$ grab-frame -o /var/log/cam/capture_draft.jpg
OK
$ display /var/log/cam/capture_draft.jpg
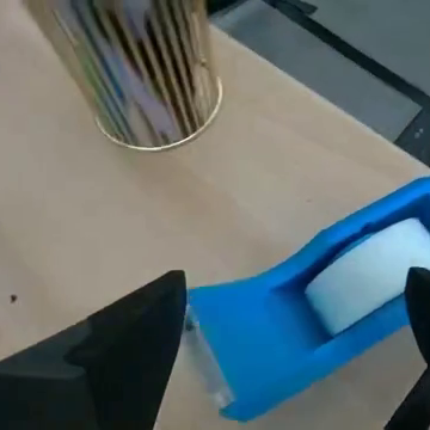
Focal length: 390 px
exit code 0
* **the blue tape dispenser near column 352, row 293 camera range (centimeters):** 13
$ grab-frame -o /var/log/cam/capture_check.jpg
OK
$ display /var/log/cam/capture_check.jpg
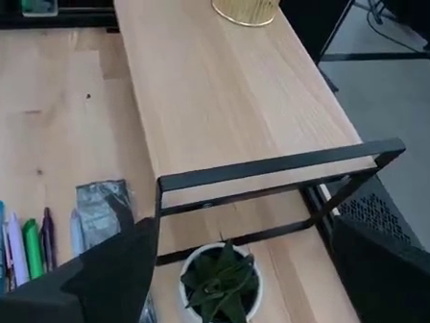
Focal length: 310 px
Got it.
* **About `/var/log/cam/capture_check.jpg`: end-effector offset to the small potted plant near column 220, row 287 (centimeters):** 1 left, 13 down, 12 forward
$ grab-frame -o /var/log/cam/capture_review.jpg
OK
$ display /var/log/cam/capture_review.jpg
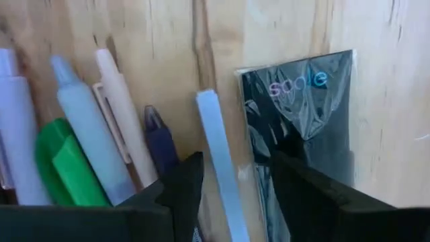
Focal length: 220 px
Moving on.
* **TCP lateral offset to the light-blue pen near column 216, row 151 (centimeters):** 1 left
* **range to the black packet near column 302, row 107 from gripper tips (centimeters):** 4
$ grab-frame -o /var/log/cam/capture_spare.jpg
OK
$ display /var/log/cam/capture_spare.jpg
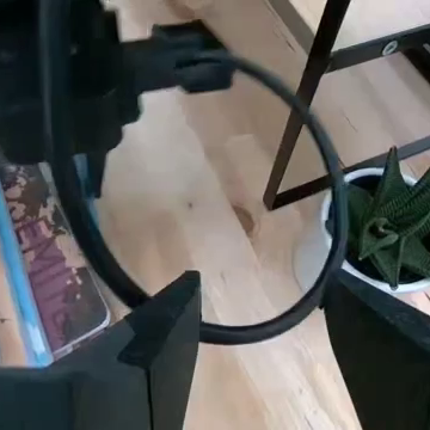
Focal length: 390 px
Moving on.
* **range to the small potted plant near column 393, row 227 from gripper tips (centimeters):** 12
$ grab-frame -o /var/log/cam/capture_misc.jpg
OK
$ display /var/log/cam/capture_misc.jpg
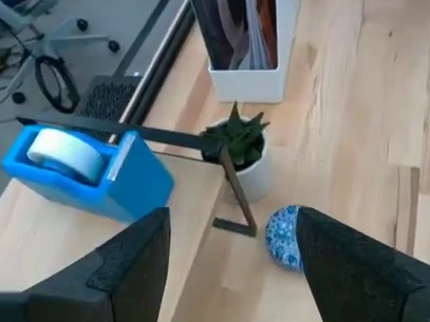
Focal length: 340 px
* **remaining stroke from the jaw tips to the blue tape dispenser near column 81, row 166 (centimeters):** 12
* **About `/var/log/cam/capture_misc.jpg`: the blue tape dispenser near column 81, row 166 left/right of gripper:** left
